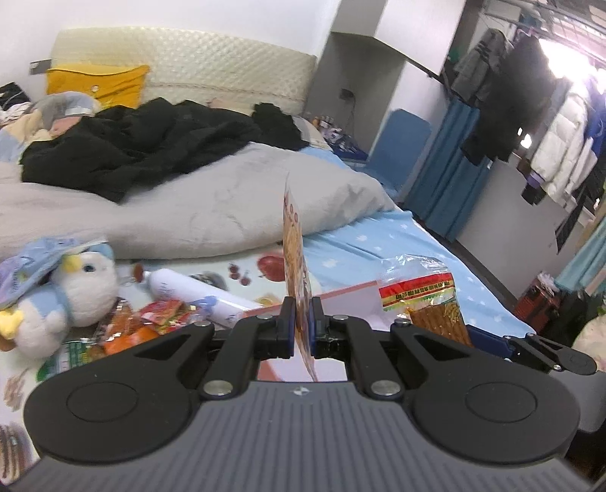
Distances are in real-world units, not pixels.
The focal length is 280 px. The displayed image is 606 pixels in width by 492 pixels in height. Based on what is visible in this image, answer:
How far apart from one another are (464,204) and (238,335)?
2538mm

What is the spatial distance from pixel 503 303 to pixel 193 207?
233.4 cm

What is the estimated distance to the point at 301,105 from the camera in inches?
77.18

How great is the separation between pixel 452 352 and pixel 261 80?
1992 mm

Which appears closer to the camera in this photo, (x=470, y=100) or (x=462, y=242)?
(x=470, y=100)

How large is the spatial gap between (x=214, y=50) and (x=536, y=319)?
104.49 inches

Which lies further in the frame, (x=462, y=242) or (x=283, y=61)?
(x=462, y=242)

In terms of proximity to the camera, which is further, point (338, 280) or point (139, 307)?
point (338, 280)

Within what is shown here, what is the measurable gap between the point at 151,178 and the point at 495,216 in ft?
8.057

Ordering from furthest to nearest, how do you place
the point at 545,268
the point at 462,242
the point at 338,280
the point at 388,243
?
the point at 462,242, the point at 545,268, the point at 388,243, the point at 338,280

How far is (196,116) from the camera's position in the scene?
0.870 meters

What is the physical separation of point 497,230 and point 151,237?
2.473 meters

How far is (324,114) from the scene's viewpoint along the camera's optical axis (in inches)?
83.27

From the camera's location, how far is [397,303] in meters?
0.221

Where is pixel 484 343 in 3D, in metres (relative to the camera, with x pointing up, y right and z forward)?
(-0.094, 0.160, 0.201)

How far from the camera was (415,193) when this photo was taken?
256.9 cm

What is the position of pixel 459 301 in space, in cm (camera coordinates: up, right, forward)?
(-19.1, 46.5, 73.7)

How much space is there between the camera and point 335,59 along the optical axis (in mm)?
1837

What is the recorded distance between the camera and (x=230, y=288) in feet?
1.814

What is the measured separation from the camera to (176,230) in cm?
54.1

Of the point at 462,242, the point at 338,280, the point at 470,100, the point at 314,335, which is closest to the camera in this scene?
the point at 314,335

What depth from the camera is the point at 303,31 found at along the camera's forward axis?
5.429 feet

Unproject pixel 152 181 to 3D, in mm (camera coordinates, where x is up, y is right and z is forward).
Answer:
(137, -368, 616)
